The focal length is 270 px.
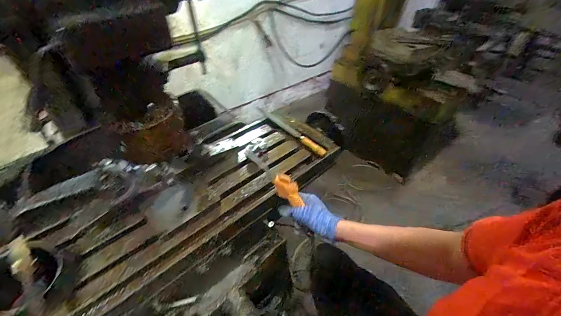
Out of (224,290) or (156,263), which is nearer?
(156,263)

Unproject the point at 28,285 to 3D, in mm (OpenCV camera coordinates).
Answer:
(-374, 190, 401)

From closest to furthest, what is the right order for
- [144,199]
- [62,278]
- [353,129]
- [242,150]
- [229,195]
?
[62,278] < [144,199] < [229,195] < [242,150] < [353,129]

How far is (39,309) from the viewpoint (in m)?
0.391

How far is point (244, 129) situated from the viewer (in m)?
0.763

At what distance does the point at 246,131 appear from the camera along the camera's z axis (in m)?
0.756

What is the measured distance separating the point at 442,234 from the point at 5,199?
37.20 inches

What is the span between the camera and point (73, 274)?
1.436 feet

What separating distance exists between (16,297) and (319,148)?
0.601 m

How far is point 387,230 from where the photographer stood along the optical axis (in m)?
0.491

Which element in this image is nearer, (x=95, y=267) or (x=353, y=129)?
(x=95, y=267)

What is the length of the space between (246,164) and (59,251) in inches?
14.63

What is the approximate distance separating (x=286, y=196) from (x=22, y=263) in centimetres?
43.1

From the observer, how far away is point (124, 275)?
18.23 inches

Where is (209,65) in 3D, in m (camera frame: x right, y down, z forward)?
(-0.475, -0.613, 1.797)

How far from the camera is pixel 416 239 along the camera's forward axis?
462 mm

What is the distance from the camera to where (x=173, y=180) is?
1.856ft

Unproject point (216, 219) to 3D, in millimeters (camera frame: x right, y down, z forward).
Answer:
(-130, 125, 547)

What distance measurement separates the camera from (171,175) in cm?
56.8

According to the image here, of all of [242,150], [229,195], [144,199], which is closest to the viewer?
[144,199]

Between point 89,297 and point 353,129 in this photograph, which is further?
point 353,129

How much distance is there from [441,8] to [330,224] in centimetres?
39.7
